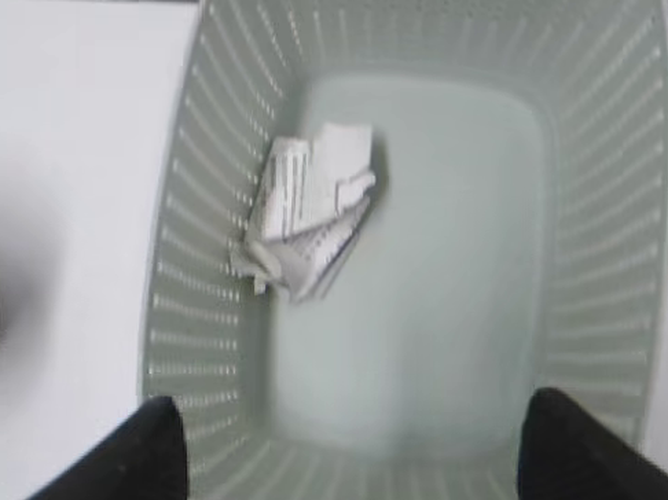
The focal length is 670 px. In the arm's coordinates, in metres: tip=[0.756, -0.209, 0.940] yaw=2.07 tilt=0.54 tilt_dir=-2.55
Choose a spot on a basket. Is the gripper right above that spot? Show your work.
Basket: at (353, 418)
Going straight down, the gripper lands at: (369, 408)
Offset right in the image ≈ -0.006 m
Offset up in the image ≈ -0.003 m
Image right, in the arm's axes = (cos(yaw), sin(yaw)) = (cos(2.07), sin(2.07)) = (-0.479, 0.878)
Image up, in the arm's axes = (-sin(yaw), cos(yaw)) = (-0.878, -0.479)
Move = offset right × image right + offset up × image up = -0.006 × (-0.479, 0.878) + (-0.003) × (-0.878, -0.479) = (0.006, -0.004) m
Goal = tip + move = (0.756, -0.209) + (0.006, -0.004) = (0.762, -0.213) m
Distance to move = √(0.006² + (-0.004)²) = 0.007 m
Lined up (within 0.02 m)? 0.007 < 0.02, so yes
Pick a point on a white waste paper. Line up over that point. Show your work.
White waste paper: at (311, 205)
Going straight down, the gripper lands at: (369, 408)
Offset right in the image ≈ -0.023 m
Offset up in the image ≈ 0.082 m
Image right, in the arm's axes = (cos(yaw), sin(yaw)) = (cos(2.07), sin(2.07)) = (-0.479, 0.878)
Image up, in the arm's axes = (-sin(yaw), cos(yaw)) = (-0.878, -0.479)
Move = offset right × image right + offset up × image up = -0.023 × (-0.479, 0.878) + 0.082 × (-0.878, -0.479) = (-0.061, -0.059) m
Goal = tip + move = (0.756, -0.209) + (-0.061, -0.059) = (0.695, -0.268) m
Distance to move = √((-0.061)² + (-0.059)²) = 0.085 m
Already lined up (within 0.02 m)? 0.085 ≥ 0.02, so no
